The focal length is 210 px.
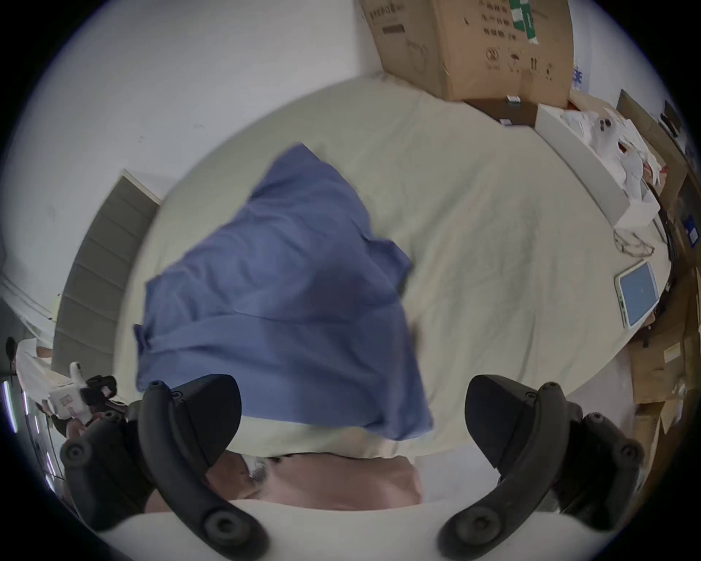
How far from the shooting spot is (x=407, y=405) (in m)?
0.165

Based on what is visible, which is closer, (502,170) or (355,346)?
(355,346)

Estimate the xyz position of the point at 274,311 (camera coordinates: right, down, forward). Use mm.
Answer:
(-93, 37, 242)

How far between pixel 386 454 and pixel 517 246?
0.873 feet

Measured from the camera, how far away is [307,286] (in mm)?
243

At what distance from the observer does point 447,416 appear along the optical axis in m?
0.154

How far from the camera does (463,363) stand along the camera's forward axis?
168 mm

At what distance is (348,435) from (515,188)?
373 mm

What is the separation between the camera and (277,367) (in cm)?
20.9

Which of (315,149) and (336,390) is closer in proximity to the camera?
(336,390)

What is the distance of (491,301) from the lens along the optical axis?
0.588ft

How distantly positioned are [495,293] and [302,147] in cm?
44.5

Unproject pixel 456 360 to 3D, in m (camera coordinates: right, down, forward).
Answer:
(0.101, 0.076, 0.171)

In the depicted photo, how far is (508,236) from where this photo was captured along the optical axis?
19.6cm

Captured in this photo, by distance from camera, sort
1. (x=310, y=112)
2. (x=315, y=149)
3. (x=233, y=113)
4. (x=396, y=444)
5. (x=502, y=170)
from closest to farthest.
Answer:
(x=396, y=444) → (x=502, y=170) → (x=315, y=149) → (x=310, y=112) → (x=233, y=113)

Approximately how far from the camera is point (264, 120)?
27.30 inches

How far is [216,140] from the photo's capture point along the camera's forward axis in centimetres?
77.6

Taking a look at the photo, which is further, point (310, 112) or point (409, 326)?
point (310, 112)

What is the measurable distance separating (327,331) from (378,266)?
91 mm

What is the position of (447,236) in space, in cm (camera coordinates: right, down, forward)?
(11.2, -5.1, 22.1)

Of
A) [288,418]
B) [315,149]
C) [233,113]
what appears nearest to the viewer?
[288,418]

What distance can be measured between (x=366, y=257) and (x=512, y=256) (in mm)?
172

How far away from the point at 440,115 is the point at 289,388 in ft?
1.833
